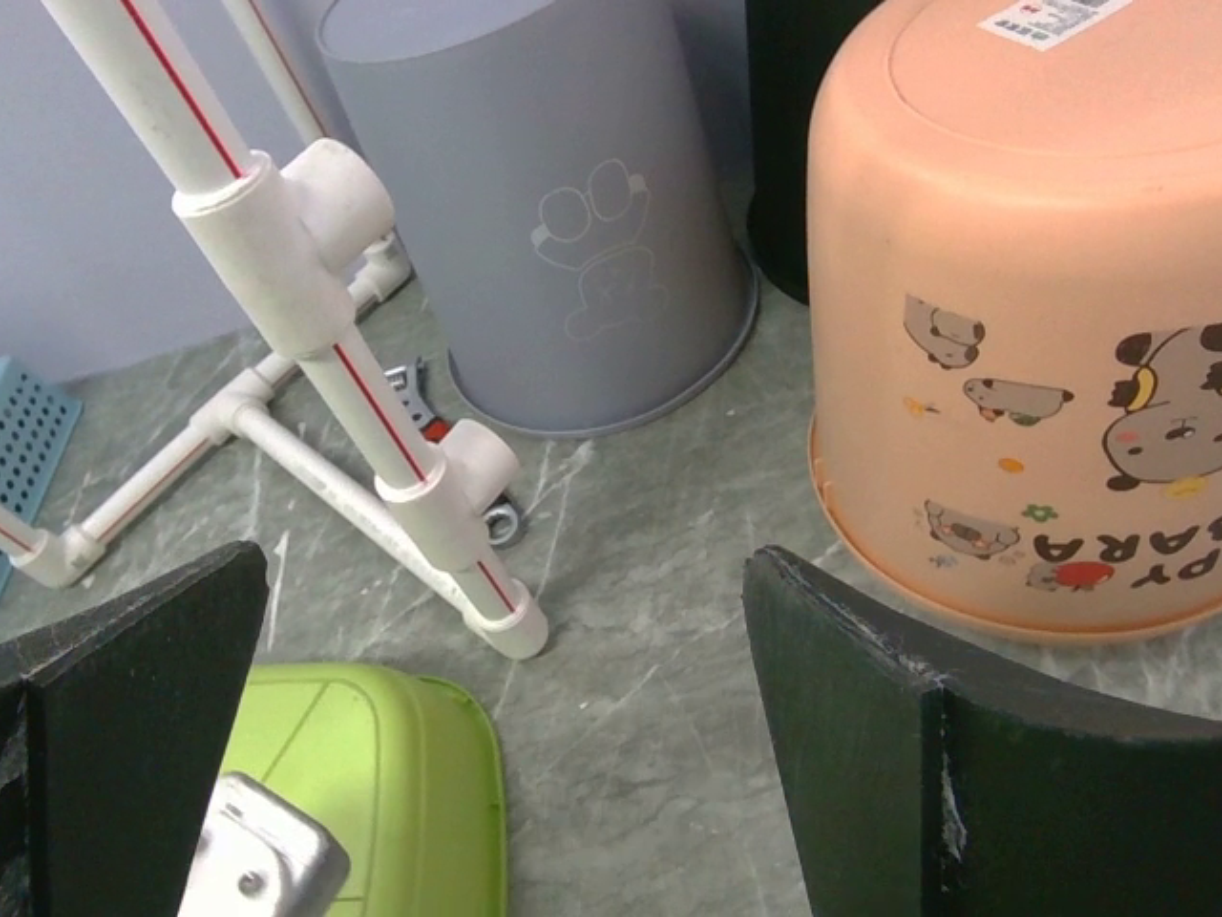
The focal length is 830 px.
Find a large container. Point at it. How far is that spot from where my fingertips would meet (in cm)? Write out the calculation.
Where the fingertips would meet: pixel (504, 559), depth ≈ 14.9 cm
Large container: pixel (518, 100), depth ≈ 41.7 cm
Forward = object depth - fingertip depth = 41.7 - 14.9 = 26.8 cm
Right of the fingertips ≈ -0.3 cm
Down from the fingertips ≈ -19.7 cm
Straight-line distance = √(forward² + right² + down²) = √(26.8² + (-0.3)² + (-19.7)²) = 33.3 cm
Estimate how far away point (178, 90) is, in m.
0.23
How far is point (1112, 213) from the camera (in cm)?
24.3
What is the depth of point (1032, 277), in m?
0.26
